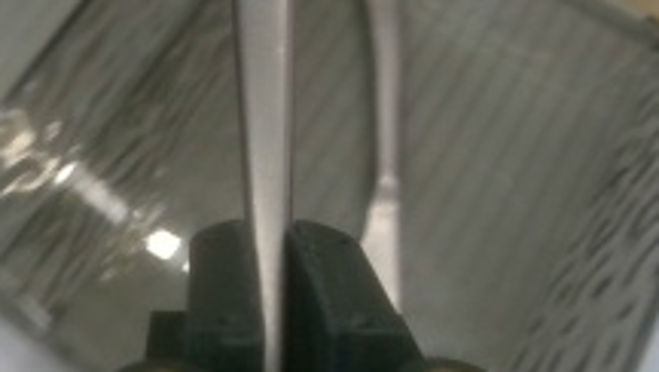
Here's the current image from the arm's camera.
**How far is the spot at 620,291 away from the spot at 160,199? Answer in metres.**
0.156 metres.

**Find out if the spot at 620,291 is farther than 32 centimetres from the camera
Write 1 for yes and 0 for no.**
0

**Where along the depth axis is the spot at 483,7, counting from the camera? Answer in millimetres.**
310 millimetres.

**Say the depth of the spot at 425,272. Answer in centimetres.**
26.1 centimetres.

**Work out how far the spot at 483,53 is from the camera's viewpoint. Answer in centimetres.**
30.2 centimetres.

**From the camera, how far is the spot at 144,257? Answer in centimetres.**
23.7 centimetres.

